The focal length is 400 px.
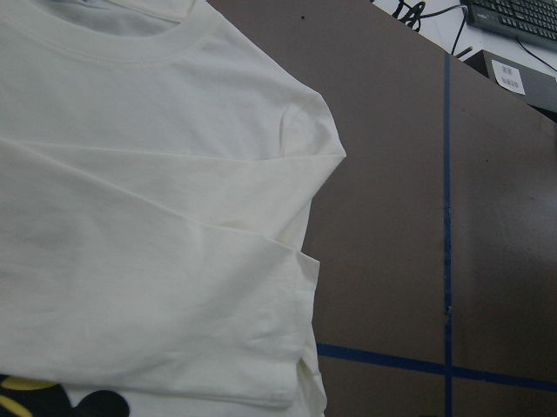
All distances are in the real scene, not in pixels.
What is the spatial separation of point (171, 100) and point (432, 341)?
33.2 cm

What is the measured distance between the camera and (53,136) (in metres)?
0.273

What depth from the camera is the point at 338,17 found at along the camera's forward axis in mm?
449

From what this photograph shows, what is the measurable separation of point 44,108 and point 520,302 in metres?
0.528

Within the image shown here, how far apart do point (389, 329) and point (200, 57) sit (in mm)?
297

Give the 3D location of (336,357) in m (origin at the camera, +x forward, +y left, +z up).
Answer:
(0.341, -0.048, -0.124)

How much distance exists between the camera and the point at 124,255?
0.898 feet

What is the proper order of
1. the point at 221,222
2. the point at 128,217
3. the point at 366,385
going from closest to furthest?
the point at 128,217 < the point at 221,222 < the point at 366,385

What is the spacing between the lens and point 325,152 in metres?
0.369

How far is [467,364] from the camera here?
0.416m

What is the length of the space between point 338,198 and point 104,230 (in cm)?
20.9

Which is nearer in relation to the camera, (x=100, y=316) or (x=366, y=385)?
(x=100, y=316)

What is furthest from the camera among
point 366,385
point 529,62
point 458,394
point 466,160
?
point 529,62

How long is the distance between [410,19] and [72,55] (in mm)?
481

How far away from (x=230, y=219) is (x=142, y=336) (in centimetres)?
10.9

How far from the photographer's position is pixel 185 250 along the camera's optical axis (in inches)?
11.62

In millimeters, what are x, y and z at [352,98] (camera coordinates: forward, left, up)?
(428, -77, 119)

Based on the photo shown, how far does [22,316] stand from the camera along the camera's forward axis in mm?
237

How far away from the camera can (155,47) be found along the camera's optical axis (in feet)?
1.074

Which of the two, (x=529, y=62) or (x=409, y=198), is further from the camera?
(x=529, y=62)

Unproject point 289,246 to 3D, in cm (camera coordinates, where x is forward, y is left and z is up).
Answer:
(34.2, -0.9, -3.0)

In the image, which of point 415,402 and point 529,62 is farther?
point 529,62

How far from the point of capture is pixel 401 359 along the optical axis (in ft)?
1.228
